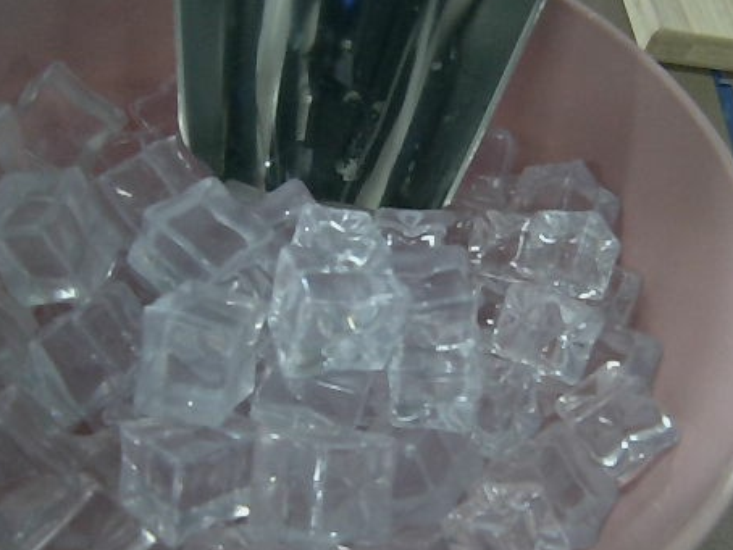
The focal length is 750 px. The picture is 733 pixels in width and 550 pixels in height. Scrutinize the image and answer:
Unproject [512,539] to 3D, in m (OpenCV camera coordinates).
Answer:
(0.032, 0.057, 0.160)

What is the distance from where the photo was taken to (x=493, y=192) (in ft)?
0.728

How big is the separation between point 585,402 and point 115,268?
4.65 inches

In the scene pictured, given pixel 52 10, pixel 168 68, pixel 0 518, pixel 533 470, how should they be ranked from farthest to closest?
pixel 168 68, pixel 52 10, pixel 533 470, pixel 0 518

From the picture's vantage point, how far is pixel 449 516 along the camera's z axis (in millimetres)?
165

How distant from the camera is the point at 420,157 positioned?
0.210m

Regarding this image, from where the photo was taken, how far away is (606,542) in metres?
0.156

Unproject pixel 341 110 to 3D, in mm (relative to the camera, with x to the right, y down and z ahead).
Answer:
(-7, -44, 203)

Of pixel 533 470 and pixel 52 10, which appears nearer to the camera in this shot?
pixel 533 470

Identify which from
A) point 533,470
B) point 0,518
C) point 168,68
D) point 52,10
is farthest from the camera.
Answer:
point 168,68

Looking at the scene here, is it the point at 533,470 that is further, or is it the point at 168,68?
the point at 168,68

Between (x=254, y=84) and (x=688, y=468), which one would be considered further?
(x=254, y=84)

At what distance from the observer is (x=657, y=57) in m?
0.368

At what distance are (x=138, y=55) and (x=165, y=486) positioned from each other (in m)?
0.124

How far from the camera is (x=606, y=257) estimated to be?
0.669ft

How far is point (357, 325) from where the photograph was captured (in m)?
0.176

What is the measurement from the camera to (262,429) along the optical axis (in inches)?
6.43

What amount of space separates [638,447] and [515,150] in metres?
0.104

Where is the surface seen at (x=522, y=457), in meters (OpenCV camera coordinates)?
(0.037, 0.043, 0.173)

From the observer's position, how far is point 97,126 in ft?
0.650

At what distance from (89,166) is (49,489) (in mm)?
84

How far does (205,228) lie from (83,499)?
6.9 centimetres

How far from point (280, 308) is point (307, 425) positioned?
28 millimetres
